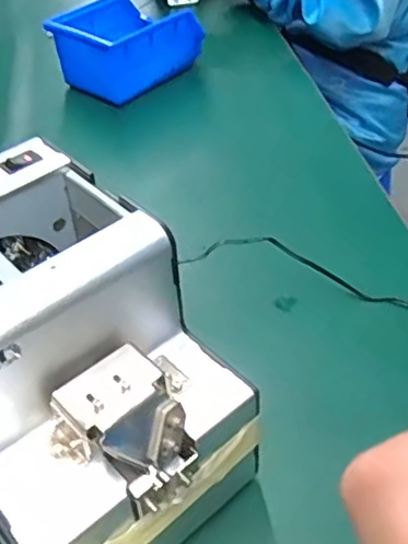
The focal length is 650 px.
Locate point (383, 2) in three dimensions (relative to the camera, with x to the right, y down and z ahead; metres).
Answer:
(0.212, -0.318, 0.773)

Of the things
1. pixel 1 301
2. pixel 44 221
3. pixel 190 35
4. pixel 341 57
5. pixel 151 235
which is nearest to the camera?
pixel 1 301

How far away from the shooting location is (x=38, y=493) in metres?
0.280

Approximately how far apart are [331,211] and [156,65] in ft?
0.859

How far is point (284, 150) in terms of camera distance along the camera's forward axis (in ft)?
1.994

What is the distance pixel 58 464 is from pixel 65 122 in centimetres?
46.7

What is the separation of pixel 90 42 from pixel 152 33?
0.231 feet

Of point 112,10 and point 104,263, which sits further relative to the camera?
point 112,10

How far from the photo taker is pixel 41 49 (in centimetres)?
77.0

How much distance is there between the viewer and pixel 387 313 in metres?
0.450

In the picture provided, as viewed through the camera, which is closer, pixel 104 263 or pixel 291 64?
pixel 104 263

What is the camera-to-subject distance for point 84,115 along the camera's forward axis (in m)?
0.696

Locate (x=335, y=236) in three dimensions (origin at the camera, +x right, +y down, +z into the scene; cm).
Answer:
(11.2, -3.0, 55.9)

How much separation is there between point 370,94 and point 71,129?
494 mm

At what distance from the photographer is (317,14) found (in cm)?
77.8

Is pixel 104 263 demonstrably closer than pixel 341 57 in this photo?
Yes

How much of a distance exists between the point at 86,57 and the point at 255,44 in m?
0.231

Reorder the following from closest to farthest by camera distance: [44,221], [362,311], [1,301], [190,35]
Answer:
1. [1,301]
2. [44,221]
3. [362,311]
4. [190,35]

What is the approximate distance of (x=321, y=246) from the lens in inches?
22.03

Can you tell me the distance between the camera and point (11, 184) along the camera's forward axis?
33.6 centimetres

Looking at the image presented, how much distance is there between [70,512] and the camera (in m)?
0.273

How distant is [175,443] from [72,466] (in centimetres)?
4.7

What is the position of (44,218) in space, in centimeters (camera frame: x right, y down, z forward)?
(-8.7, -2.9, 35.6)
